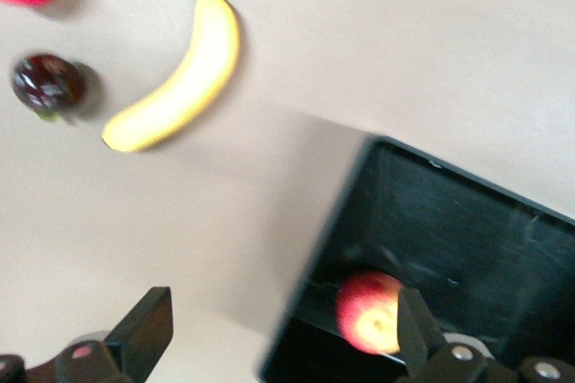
Would the claim 'the banana sits to the left of the apple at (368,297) from the camera's view' be a mistake?
=> no
Suppose wrapping paper unrolled sideways across the frame reached the dark red fruit at (49,85) first and the banana second. Which edge, left or right, did it start at?
=> left
A person stands across from the camera looking straight at it. To that person, is the dark red fruit at (49,85) on the right or left side of the apple?
=> right
